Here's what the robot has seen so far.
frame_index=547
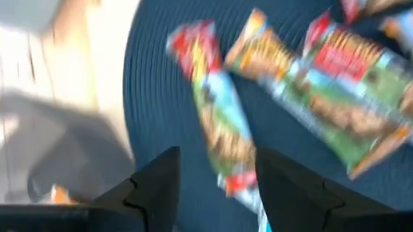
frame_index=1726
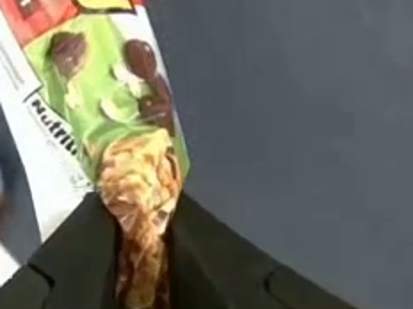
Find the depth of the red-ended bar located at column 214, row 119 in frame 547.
I'd say 182 millimeters.
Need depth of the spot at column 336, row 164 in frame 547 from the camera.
Its depth is about 182 millimeters.
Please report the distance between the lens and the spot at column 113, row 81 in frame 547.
241 millimeters or so.
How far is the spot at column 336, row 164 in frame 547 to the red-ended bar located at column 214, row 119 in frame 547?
It's about 90 millimeters.
